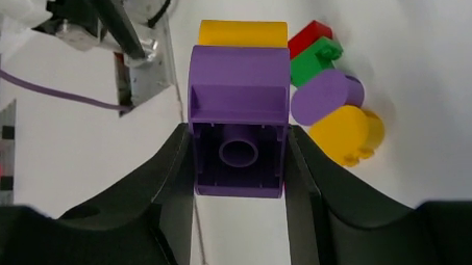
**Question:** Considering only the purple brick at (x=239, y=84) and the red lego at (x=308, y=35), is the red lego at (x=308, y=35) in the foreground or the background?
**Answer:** The background.

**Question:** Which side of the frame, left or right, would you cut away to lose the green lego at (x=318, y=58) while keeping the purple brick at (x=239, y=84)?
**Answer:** Right.

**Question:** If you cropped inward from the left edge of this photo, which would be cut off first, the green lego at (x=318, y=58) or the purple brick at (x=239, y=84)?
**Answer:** The purple brick.

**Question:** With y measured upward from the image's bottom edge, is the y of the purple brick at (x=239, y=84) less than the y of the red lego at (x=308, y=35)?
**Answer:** Yes.

